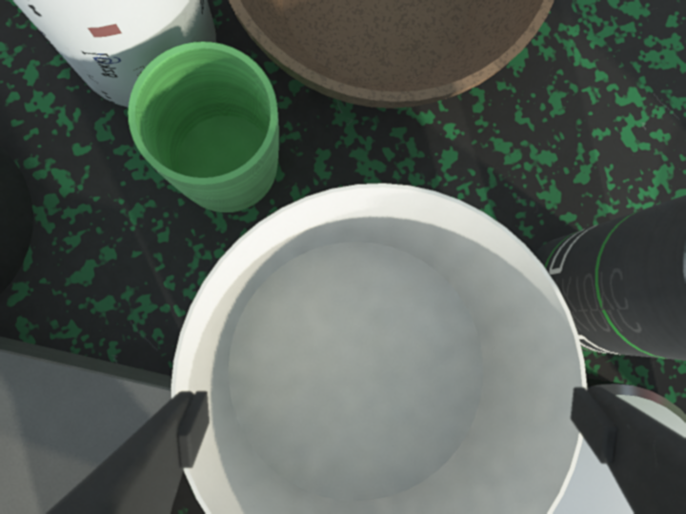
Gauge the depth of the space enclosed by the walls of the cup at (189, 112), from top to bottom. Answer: 66 millimetres
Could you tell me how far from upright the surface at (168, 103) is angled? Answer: 2°
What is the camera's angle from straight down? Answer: 7°
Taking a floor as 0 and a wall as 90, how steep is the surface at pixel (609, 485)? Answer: 0°
